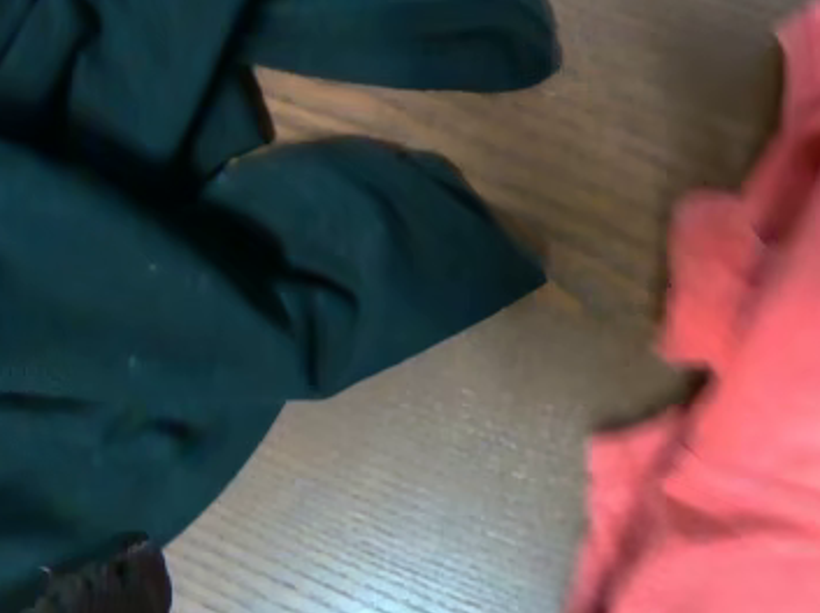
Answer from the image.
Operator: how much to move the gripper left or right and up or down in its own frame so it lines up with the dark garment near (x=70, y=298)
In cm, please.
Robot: left 14.6 centimeters, down 3.3 centimeters
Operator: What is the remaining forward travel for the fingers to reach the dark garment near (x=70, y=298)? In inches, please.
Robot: about 5.8 inches
